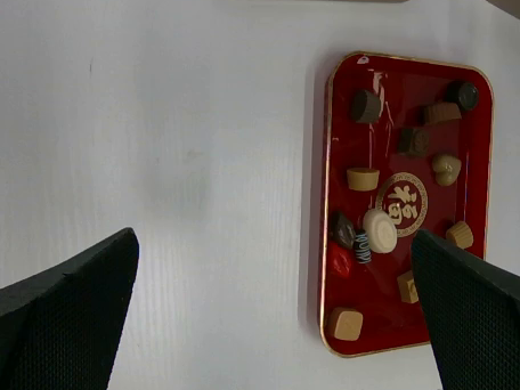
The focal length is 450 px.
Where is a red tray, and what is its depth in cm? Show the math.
Location: (408, 83)
Endpoints: (396, 348), (412, 58)
Apparent size = sqrt((412 - 396)**2 + (348 - 58)**2) = 290 px
Real size ~ 23.8 cm
Distance from the camera = focal length * real size / apparent size = 450 * 23.8 / 290 = 36.9 cm
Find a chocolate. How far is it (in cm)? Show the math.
Location: (365, 110)
Endpoints: (366, 90), (366, 122)
Apparent size = 122 - 90 = 32 px
Real size ~ 2.4 cm
Distance from the camera = focal length * real size / apparent size = 450 * 2.4 / 32 = 33.8 cm
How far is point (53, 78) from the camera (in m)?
0.273
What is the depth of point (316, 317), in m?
0.358
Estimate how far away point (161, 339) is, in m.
0.310
